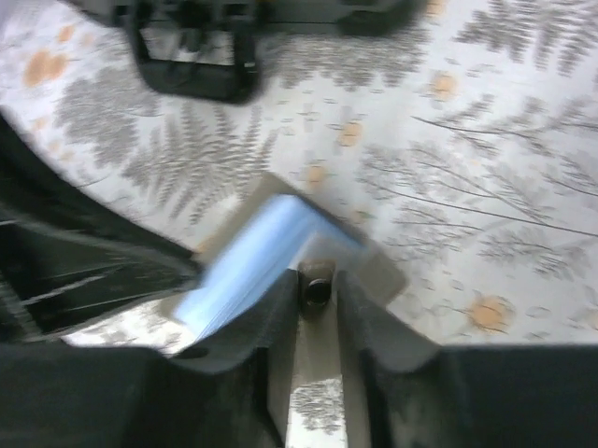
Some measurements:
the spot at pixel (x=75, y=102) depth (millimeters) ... 420
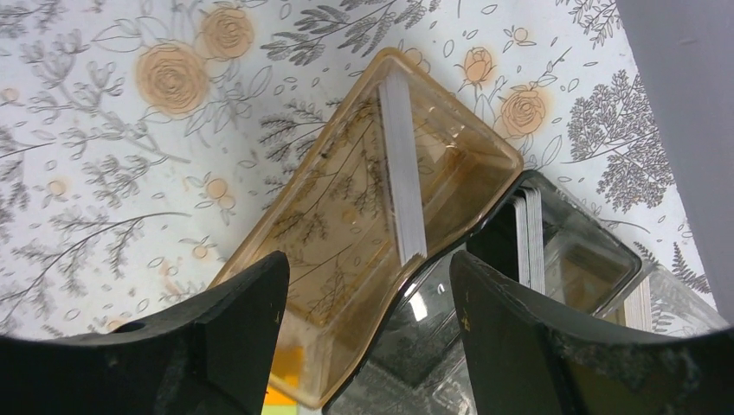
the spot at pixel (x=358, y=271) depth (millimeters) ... 242
